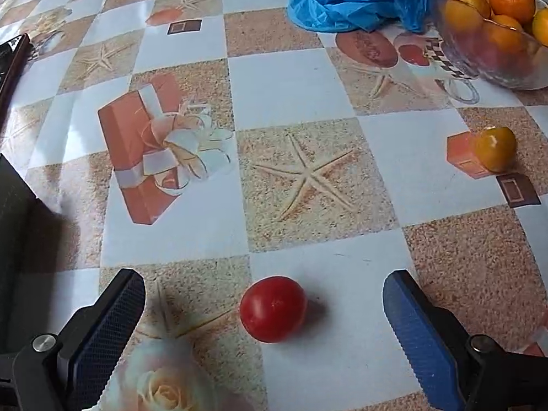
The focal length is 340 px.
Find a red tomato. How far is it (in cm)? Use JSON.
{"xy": [273, 304], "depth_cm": 10.2}
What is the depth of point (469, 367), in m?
0.06
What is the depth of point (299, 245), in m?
0.13
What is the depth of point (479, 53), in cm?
17.3
